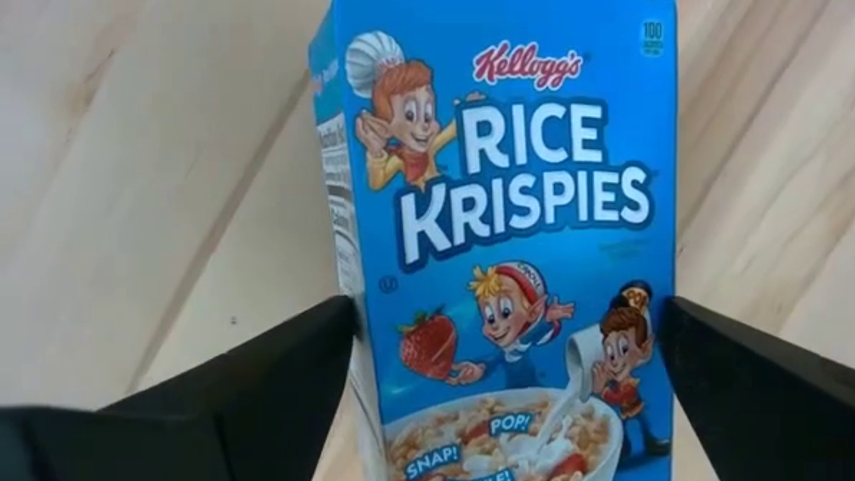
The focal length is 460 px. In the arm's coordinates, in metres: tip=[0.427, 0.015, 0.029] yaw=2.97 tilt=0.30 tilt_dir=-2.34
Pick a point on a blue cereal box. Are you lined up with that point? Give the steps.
Blue cereal box: at (501, 250)
Where the gripper would land: (509, 317)
Error right in the picture ≈ -0.006 m
Error up in the picture ≈ 0.018 m
Picture right, in the arm's axes = (cos(yaw), sin(yaw)) = (cos(2.97), sin(2.97)) = (-0.985, 0.171)
Picture up, in the arm's axes = (-sin(yaw), cos(yaw)) = (-0.171, -0.985)
Move = error right · picture right + error up · picture up = -0.006 · (-0.985, 0.171) + 0.018 · (-0.171, -0.985) = (0.003, -0.019) m
New position = tip + move = (0.427, 0.015) + (0.003, -0.019) = (0.430, -0.004) m
Distance to move = √(0.003² + (-0.019)²) = 0.019 m
Lined up (within 0.02 m)? 0.019 < 0.02, so yes
